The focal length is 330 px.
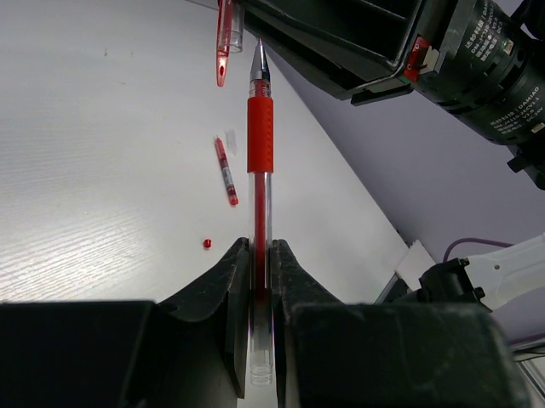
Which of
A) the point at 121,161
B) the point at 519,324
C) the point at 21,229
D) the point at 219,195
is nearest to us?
the point at 21,229

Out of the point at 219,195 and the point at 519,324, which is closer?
the point at 219,195

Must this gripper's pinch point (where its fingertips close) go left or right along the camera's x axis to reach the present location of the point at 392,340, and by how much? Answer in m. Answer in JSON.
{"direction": "right", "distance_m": 0.017}

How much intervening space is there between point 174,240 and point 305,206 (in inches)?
10.22

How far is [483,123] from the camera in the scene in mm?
205

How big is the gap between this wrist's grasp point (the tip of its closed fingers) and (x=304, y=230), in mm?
378

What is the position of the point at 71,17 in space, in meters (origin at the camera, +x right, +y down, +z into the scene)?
(-0.273, -0.258, 0.443)

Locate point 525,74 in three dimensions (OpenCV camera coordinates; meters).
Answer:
(0.137, -0.074, 0.180)

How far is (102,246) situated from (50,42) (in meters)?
0.27

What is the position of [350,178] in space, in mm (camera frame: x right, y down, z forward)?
(168, -69, 744)

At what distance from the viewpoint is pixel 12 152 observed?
0.30 m

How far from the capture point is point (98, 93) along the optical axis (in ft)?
1.32

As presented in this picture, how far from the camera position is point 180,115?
48.0cm

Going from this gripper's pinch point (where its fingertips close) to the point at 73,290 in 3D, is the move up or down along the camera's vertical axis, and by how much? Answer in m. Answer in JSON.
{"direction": "down", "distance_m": 0.051}

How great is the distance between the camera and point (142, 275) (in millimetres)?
316

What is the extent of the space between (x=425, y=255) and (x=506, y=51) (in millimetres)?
659

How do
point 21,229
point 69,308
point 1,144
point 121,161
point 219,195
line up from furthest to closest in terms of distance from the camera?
point 219,195
point 121,161
point 1,144
point 21,229
point 69,308

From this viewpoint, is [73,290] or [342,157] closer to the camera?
[73,290]

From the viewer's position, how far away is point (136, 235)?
0.34 metres

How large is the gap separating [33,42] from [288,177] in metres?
0.38

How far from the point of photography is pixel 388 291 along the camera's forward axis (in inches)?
22.90

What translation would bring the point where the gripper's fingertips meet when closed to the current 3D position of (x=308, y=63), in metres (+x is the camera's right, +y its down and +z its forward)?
(0.023, -0.089, 0.016)

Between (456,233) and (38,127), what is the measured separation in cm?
77.1

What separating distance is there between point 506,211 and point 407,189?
19.8 centimetres

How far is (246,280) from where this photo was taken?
0.395 feet

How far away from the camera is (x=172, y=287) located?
1.080ft
